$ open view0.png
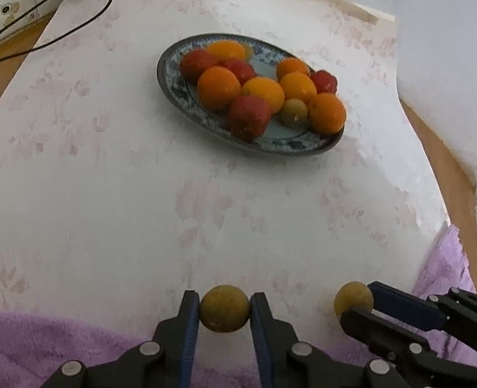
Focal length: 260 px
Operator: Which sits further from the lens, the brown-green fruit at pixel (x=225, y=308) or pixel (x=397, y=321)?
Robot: pixel (x=397, y=321)
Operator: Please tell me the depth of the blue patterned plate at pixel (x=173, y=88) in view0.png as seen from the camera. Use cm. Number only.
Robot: 19.2
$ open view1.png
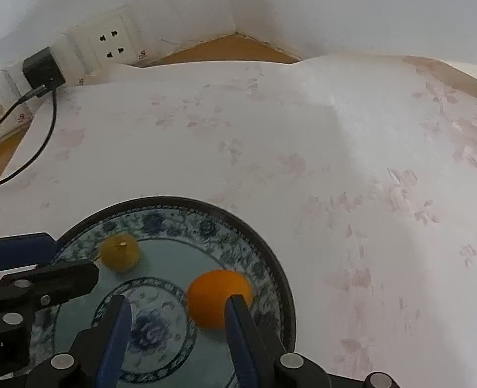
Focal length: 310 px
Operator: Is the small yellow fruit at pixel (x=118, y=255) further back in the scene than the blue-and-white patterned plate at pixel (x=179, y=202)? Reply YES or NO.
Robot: NO
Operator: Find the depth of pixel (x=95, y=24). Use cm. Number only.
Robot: 31.8
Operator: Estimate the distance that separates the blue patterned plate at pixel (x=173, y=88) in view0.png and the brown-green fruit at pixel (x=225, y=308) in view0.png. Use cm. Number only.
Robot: 16.8
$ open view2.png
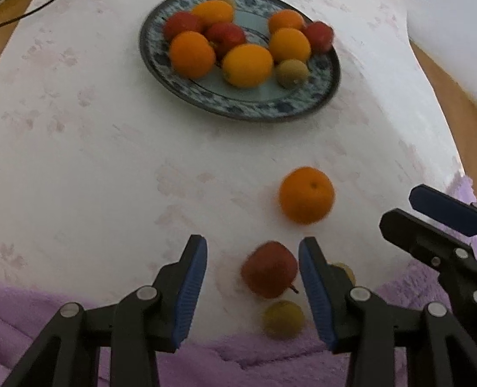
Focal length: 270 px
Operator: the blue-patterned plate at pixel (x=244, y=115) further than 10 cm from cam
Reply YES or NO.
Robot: YES
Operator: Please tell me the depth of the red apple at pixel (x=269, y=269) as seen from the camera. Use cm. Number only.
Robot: 13.6
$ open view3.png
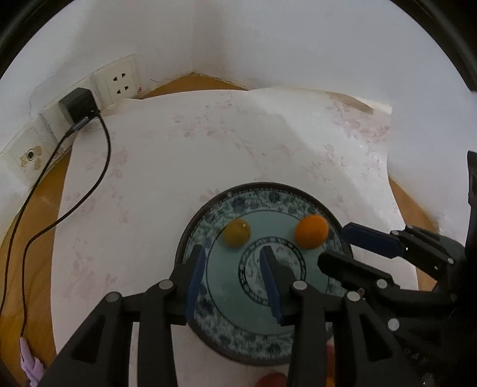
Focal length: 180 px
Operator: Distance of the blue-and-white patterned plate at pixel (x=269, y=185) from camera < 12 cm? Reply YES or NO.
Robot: NO
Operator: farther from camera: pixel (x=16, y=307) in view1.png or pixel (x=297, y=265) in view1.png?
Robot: pixel (x=297, y=265) in view1.png
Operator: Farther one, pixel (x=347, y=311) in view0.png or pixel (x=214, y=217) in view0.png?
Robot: pixel (x=214, y=217) in view0.png
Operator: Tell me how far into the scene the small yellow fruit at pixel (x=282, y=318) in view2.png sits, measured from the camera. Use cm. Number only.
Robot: 13.4
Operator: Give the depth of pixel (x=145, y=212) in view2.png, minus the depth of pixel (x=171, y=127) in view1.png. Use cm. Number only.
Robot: -12.6
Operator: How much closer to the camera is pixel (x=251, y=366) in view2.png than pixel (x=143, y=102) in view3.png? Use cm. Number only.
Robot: 12.1
